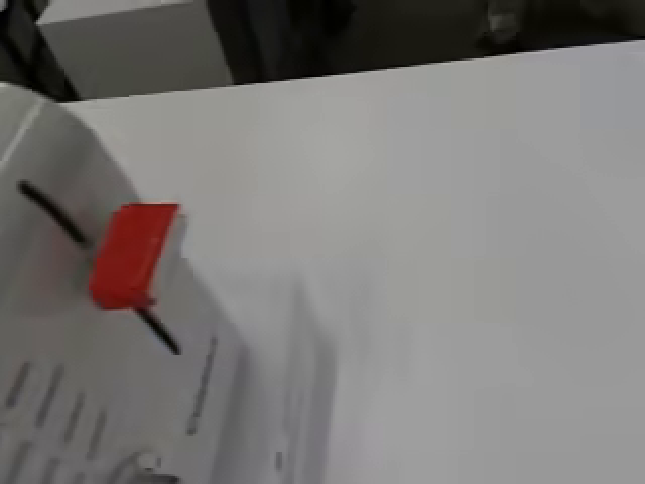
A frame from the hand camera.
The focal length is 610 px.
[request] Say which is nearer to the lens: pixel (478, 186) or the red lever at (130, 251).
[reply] The red lever at (130, 251) is closer to the camera.
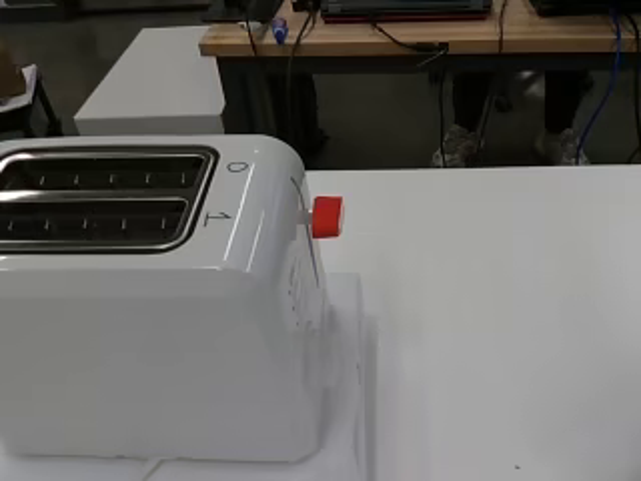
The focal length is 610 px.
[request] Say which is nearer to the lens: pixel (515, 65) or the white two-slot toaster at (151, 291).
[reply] The white two-slot toaster at (151, 291) is closer to the camera.
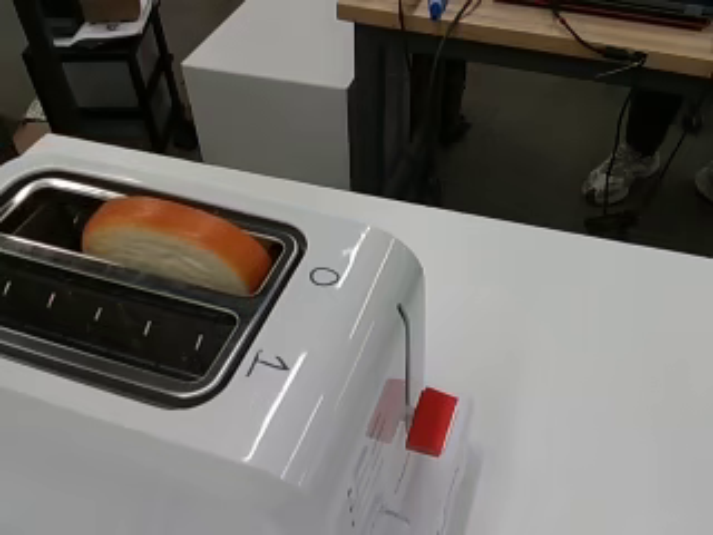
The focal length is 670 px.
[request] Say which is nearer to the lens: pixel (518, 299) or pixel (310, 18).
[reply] Pixel (518, 299) is closer to the camera.
